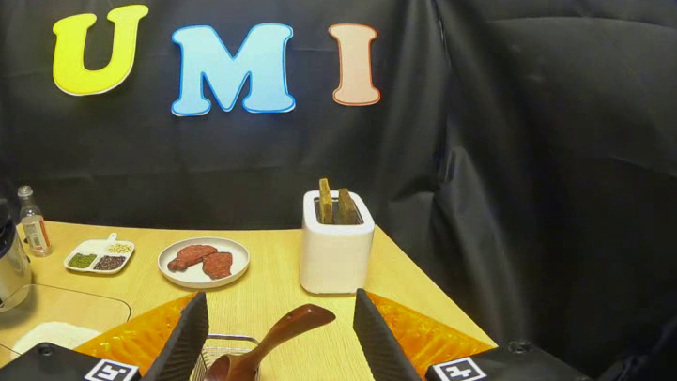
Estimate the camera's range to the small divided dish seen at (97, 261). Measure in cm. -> about 49.8 cm
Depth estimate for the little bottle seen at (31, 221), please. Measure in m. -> about 0.418 m
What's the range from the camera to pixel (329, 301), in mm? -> about 512 mm
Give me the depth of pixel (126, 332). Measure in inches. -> about 3.3 in
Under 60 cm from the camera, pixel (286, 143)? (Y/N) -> N
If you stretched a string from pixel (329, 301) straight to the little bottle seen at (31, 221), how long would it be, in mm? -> about 708 mm
